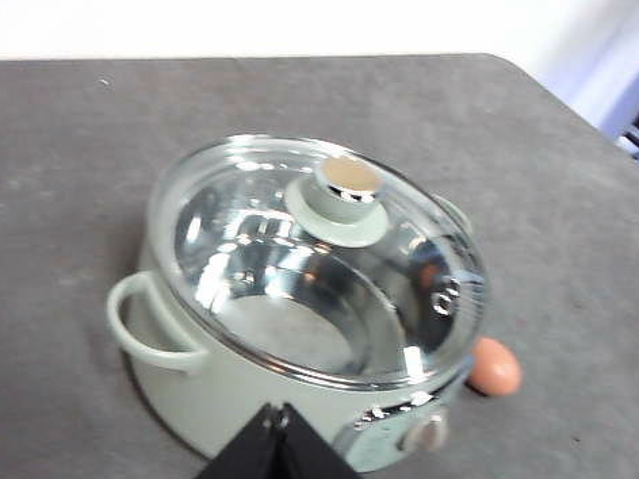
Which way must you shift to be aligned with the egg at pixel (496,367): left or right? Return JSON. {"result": "right"}
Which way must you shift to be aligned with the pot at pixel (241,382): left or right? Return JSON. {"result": "left"}
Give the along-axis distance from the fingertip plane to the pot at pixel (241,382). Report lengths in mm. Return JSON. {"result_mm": 197}
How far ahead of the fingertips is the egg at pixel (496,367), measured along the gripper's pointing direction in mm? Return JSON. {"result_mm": 354}
